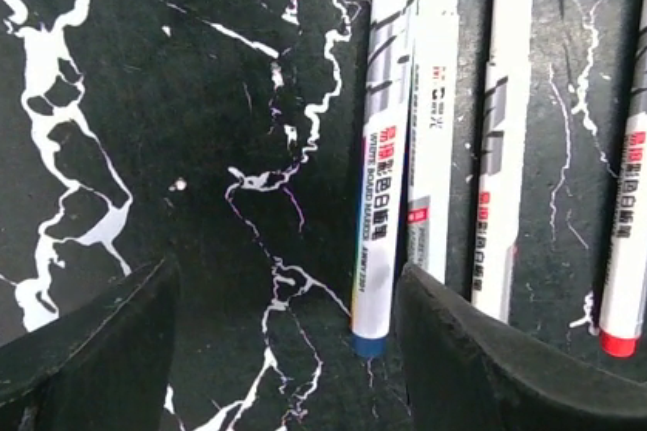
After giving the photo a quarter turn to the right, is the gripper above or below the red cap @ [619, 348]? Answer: above
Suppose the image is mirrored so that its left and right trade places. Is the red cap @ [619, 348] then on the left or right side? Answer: left
